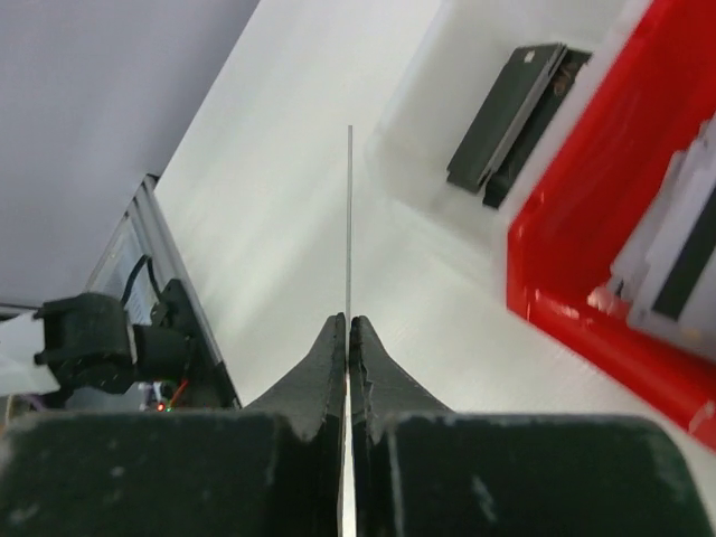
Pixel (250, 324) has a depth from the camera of 49.0 centimetres.
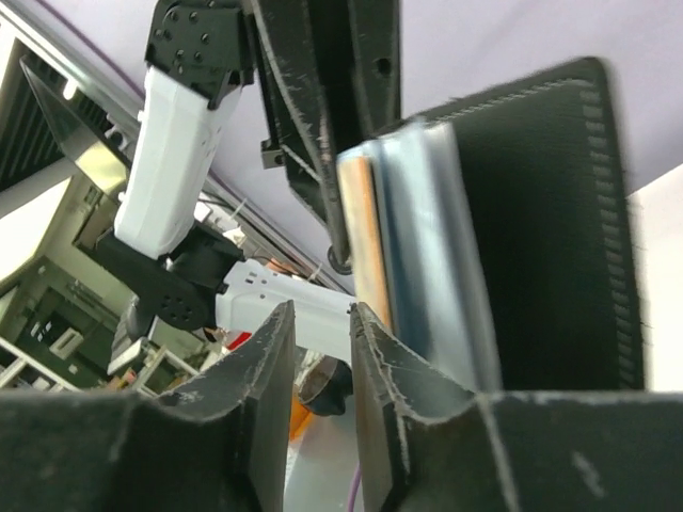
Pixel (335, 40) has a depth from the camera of 20.9 centimetres.
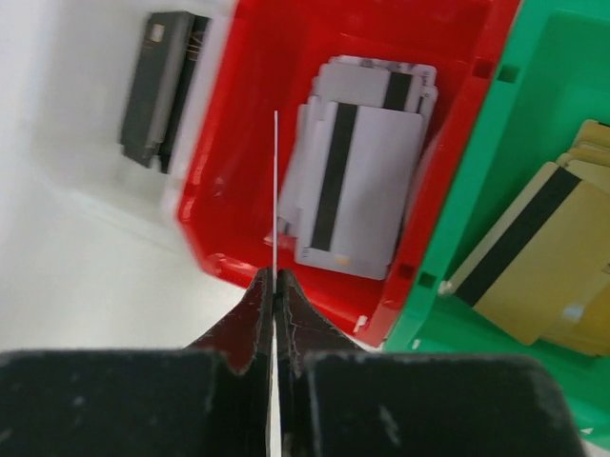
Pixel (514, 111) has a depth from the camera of 23.3 centimetres.
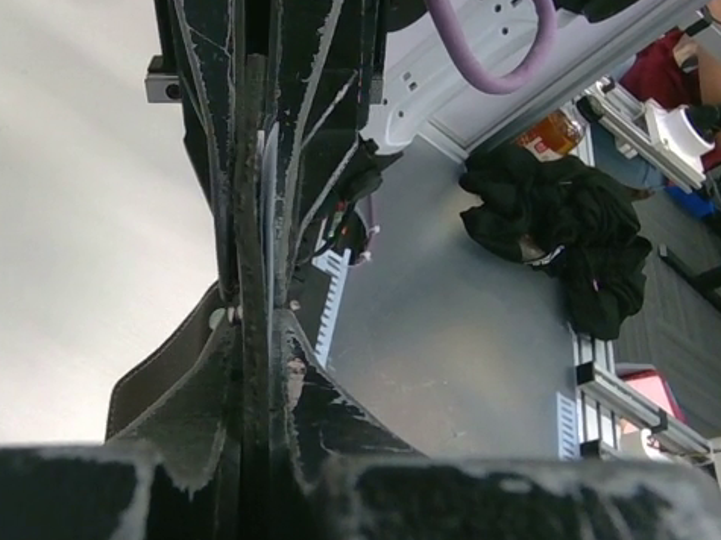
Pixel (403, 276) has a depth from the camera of 78.9 centimetres.
